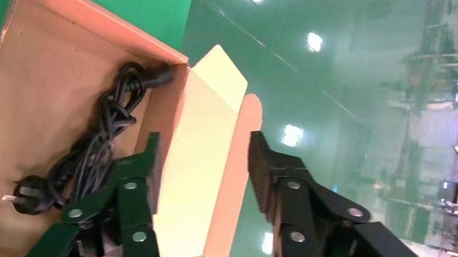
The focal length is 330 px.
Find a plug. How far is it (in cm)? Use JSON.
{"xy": [32, 200], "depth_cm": 31.3}
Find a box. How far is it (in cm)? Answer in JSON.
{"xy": [65, 45], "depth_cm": 33.0}
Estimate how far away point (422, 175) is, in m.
3.479
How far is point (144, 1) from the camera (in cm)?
38.8
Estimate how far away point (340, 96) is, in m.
2.162
